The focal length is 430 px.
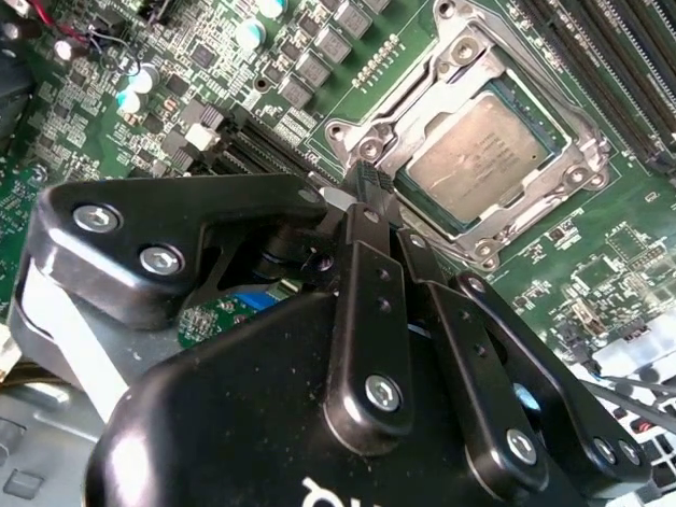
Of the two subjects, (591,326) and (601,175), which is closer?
(601,175)

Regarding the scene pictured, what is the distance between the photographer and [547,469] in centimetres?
7.2

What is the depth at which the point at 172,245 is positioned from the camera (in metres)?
0.08

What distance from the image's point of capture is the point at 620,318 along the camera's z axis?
0.741 ft

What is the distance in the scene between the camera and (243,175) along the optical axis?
11.0cm

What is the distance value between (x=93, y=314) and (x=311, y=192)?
0.224ft

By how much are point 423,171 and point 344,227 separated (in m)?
0.06

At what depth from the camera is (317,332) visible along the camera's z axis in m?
0.08

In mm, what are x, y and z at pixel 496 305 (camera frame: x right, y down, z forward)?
(46, 15, 124)

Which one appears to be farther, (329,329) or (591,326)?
(591,326)

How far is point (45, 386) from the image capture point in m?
0.24

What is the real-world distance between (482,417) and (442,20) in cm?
12.9

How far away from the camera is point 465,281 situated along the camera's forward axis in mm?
130

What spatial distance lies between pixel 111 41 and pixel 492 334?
5.98 inches

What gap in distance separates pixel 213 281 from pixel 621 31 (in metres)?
0.16

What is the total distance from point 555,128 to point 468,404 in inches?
5.00

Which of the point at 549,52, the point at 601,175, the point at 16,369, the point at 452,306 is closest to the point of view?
the point at 452,306

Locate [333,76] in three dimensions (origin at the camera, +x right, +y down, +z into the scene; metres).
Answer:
(-0.002, -0.065, 0.156)

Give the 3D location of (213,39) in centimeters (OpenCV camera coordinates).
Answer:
(-4.4, -7.6, 14.9)

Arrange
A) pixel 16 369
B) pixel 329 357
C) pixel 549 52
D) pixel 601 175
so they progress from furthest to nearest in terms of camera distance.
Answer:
pixel 16 369 → pixel 601 175 → pixel 549 52 → pixel 329 357

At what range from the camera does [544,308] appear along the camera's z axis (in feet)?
0.73

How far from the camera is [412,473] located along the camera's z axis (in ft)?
0.22

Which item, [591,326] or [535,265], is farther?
[591,326]
